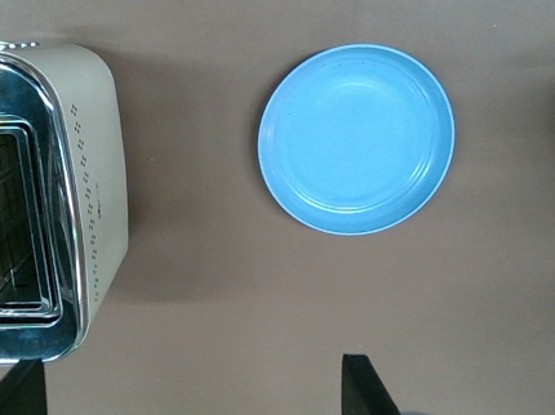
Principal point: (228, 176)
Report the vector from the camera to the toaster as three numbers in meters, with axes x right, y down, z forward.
(-0.142, -0.043, 0.340)
